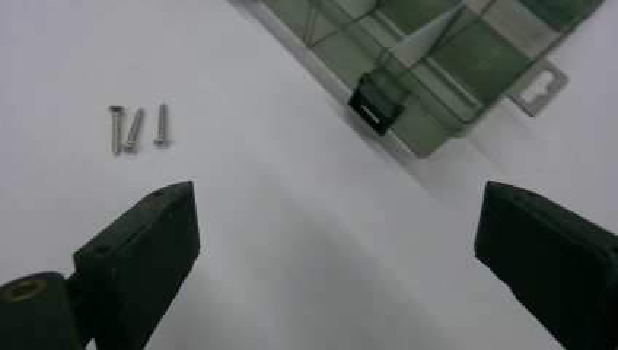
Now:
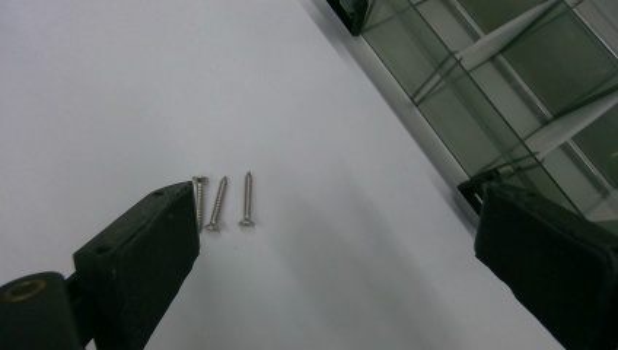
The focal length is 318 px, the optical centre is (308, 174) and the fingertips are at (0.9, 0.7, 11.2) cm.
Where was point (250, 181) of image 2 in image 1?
[164, 110]
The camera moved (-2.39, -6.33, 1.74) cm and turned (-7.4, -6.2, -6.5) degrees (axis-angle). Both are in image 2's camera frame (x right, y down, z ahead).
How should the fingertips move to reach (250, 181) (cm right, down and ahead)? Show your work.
In image 1: (164, 110)
Lens distortion: small
Corrected for the turn = (164, 110) rotated by (7.4, 6.2, 6.5) degrees = (209, 55)
Shift in y = 55 - 181 = -126 px
Pixels from centre = 55 - 174 = -119 px
Depth = (focal length * move down - pixels from centre * move ahead) / shift = (318 * (-6.33) - (-119) * 1.74) / (-126) = (-2012.94 - (-207.06)) / (-126) = -1805.88 / (-126) = 14.3 cm
Right of the camera = (x - centre x) * depth / focal length = (250 - 308) * 14.3 / 318 = -2.6 cm
Down from the camera = (y - centre y) * depth / focal length = (181 - 174) * 14.3 / 318 = 0.3 cm
Offset = (right, down, depth) - fingertips = (-2.6, 0.3, 14.3) - (0.9, 0.7, 11.2) = (-3.5, -0.4, 3.1) cm
Between the fingers? no
